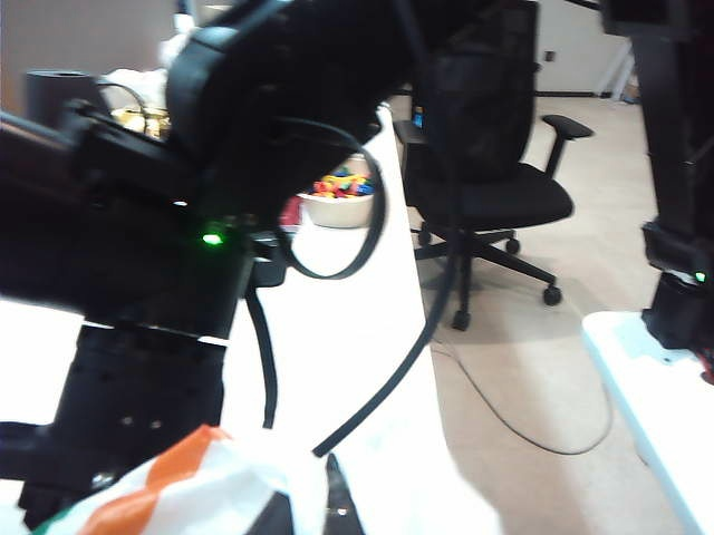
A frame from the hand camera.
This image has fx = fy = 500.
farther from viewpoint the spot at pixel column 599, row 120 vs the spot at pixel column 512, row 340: the spot at pixel column 599, row 120
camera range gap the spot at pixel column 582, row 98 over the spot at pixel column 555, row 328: 3.41 meters
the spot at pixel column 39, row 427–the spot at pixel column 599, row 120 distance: 4.85 meters
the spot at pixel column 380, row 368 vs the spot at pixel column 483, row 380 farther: the spot at pixel column 483, row 380
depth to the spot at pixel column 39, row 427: 0.17 meters
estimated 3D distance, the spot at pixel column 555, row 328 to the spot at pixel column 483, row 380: 0.41 meters
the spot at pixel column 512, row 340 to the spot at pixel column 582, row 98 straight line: 4.35 meters
